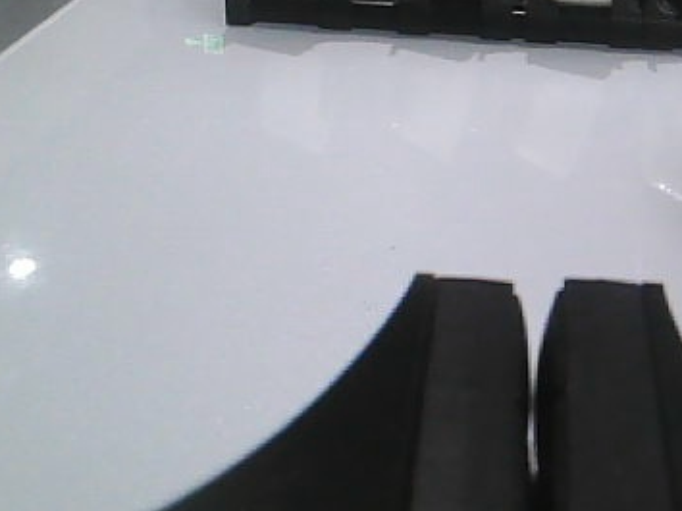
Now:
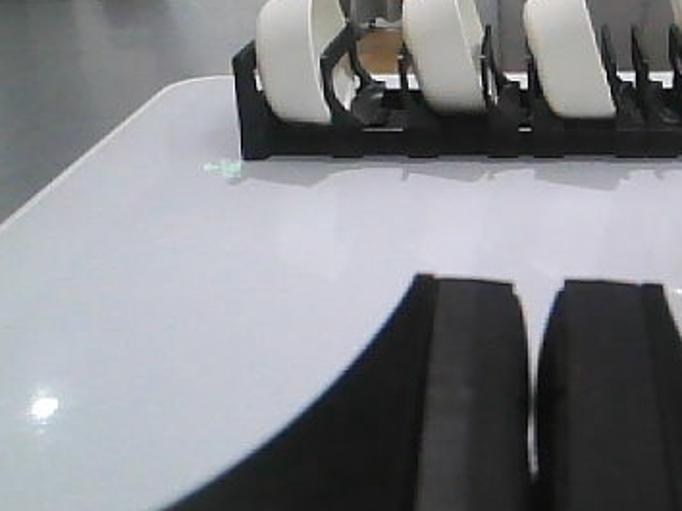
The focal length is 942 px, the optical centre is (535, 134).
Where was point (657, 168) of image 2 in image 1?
[651, 60]
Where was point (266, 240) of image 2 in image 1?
[249, 105]
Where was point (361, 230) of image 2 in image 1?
[346, 102]
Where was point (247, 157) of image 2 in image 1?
[231, 21]
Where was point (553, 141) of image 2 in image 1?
[547, 26]
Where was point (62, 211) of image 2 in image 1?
[39, 63]
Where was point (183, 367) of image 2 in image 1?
[162, 224]
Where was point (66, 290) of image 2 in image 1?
[42, 142]
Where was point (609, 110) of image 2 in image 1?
out of view
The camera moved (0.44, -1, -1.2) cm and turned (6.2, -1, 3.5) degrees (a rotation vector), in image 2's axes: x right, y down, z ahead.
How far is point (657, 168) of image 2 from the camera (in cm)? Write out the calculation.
Same point in image 1: (651, 60)
Lens distortion: small
With the camera's turn undone = (651, 60) rotated by (-6.2, 1, -3.5) degrees = (666, 155)
Disparity in y = 155 − 168 = -13 px
Pixels from centre = 155 − 134 = 21 px
Depth = (focal length × move down − pixels from centre × move ahead) ÷ disparity = (942 × (-1) − 21 × (-1.2)) ÷ (-13) = (-942 − (-25.2)) ÷ (-13) = -916.8 ÷ (-13) = 70.5 cm
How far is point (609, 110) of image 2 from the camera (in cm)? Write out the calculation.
Same point in image 1: out of view, so can't triangulate
Depth by eye ≈ 70.6 cm
